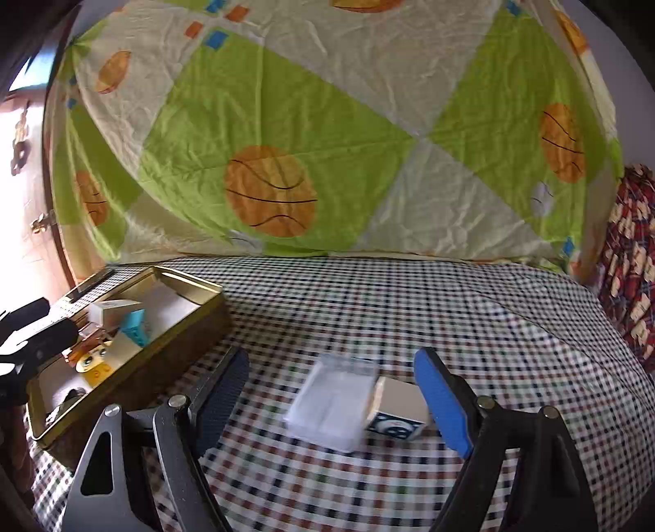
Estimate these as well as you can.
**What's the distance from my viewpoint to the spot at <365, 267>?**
413mm

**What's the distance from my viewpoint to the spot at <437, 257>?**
406mm

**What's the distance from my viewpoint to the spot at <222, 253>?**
476mm

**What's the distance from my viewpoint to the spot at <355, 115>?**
309mm

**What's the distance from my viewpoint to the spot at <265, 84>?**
291mm

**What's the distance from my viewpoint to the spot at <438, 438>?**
150mm

